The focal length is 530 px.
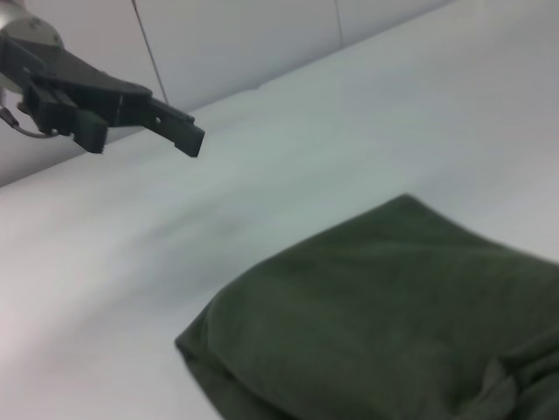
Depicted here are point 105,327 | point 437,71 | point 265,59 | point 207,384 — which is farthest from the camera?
point 265,59

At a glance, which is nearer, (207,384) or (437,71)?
(207,384)

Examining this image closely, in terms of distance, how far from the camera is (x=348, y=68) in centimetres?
93.5

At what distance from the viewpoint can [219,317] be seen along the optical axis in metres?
0.389

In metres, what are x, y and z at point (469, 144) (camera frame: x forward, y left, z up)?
(0.575, -0.199, 0.072)

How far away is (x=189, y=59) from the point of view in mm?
908

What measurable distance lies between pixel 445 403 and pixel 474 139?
36.6 centimetres

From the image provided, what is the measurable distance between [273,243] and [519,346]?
24.0 centimetres

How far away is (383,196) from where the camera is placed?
52.4 cm

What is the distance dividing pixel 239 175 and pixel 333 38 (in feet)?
1.722

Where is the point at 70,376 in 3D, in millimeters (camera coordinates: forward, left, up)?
(401, 161, -124)

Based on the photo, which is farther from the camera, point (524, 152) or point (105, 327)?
point (524, 152)

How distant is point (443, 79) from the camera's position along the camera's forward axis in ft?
2.533

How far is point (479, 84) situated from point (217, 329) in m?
0.530

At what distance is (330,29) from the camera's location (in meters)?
1.043

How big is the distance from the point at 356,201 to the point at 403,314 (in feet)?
0.627

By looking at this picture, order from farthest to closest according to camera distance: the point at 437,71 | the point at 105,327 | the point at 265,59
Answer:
the point at 265,59 > the point at 437,71 > the point at 105,327

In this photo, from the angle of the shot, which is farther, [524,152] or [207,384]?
[524,152]

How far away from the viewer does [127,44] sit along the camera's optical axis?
84.3cm

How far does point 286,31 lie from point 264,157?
0.410 m

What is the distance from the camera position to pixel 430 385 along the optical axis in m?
0.301

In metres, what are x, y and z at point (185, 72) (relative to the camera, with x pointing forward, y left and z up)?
(0.912, 0.170, 0.238)

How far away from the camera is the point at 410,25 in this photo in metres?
1.099
